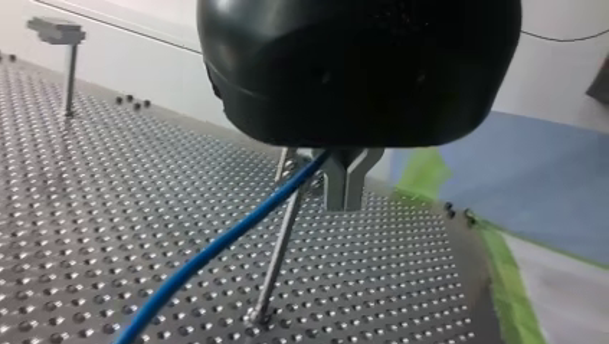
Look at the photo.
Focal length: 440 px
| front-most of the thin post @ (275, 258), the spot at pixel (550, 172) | thin post @ (275, 258) |
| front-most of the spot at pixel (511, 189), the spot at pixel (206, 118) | spot at pixel (511, 189) |
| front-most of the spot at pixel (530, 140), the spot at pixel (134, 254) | spot at pixel (134, 254) |
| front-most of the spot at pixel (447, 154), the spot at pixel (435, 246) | spot at pixel (435, 246) |
